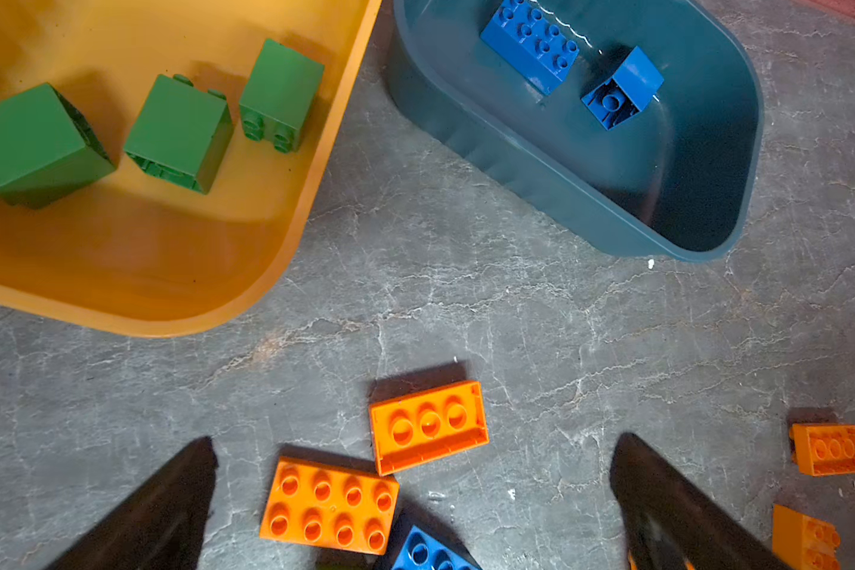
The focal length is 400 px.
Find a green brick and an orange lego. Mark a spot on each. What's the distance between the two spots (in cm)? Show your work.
Green brick: pixel (181, 131), depth ≈ 18.7 cm
Orange lego: pixel (328, 506), depth ≈ 20.0 cm
Difference in the image plane ≈ 18.3 cm
Depth difference = 20.0 − 18.7 = 1.3 cm
Total distance = √(difference in the image plane² + depth difference²) = √(18.3² + 1.3²) = 18.3 cm
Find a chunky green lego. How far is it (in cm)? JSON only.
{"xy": [30, 145], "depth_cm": 16.9}
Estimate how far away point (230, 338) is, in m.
0.210
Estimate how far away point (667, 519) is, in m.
0.075
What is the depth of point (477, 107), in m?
0.201
